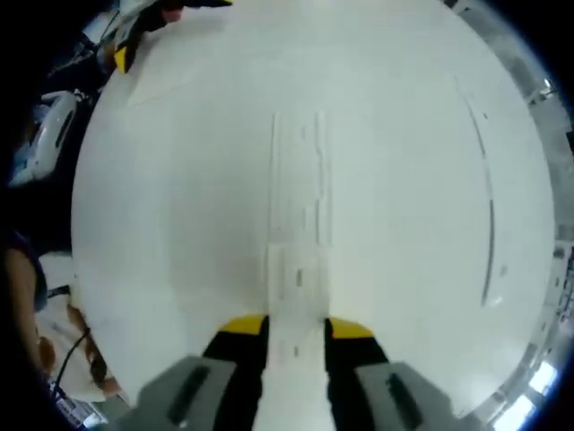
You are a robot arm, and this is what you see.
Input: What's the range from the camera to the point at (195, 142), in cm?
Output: 12.0 centimetres
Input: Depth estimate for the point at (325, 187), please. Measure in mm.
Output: 120 millimetres
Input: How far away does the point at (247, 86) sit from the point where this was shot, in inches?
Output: 4.7 inches
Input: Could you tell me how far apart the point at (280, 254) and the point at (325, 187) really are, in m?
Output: 0.052 metres
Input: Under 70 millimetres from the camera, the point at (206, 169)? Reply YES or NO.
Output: NO
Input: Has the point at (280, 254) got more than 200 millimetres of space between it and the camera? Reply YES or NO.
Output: NO
